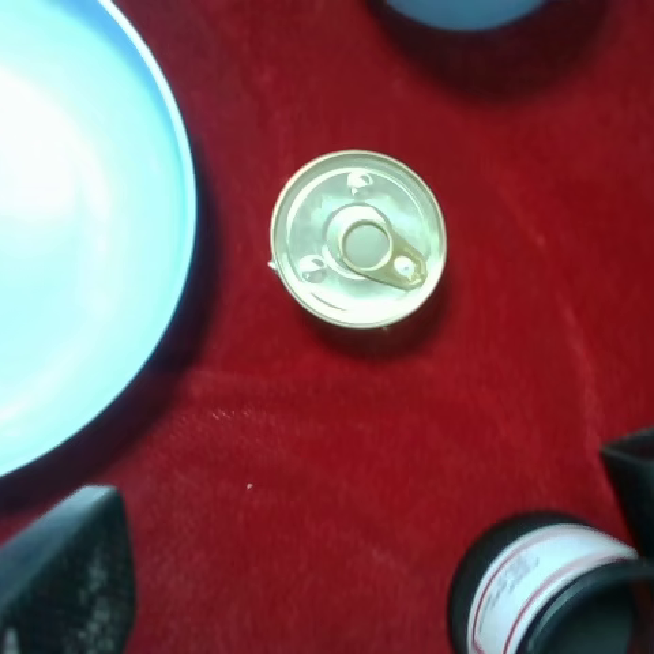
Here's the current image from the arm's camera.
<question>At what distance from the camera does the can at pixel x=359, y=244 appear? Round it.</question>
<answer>about 31 cm</answer>
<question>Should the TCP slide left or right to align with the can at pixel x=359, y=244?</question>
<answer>left</answer>
